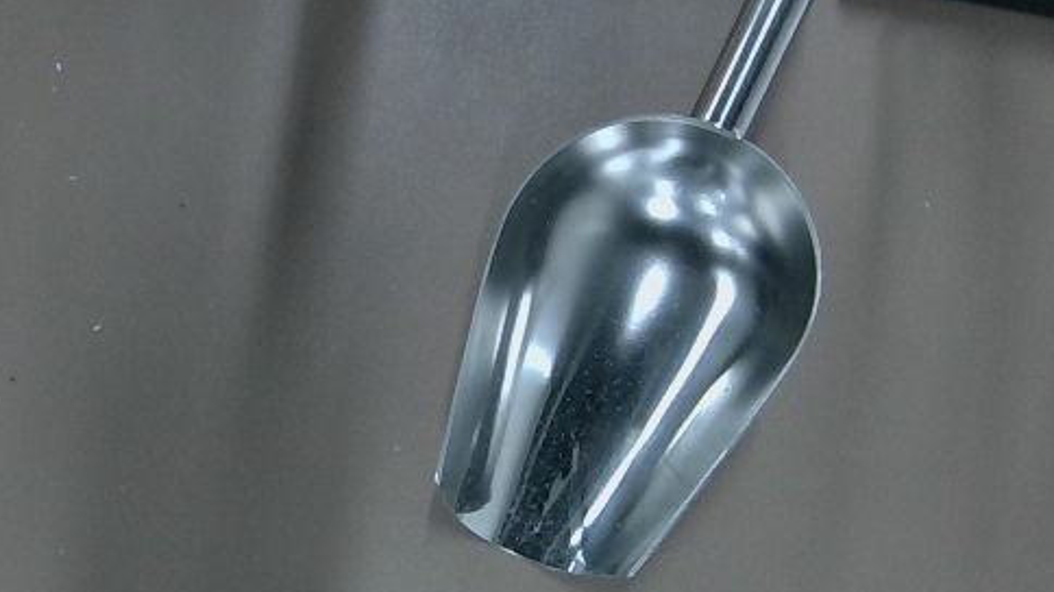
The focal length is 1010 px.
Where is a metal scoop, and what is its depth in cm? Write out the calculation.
Pixel: (643, 316)
Edge pixels: (593, 132), (817, 290)
Apparent span = sqrt((817 - 593)^2 + (290 - 132)^2) = 274 px
True span ≈ 8.3 cm
Depth = focal length * true span / apparent span = 1010 * 8.3 / 274 = 30.6 cm
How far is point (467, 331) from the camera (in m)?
0.34
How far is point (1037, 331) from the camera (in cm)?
34.4
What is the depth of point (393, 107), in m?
0.35
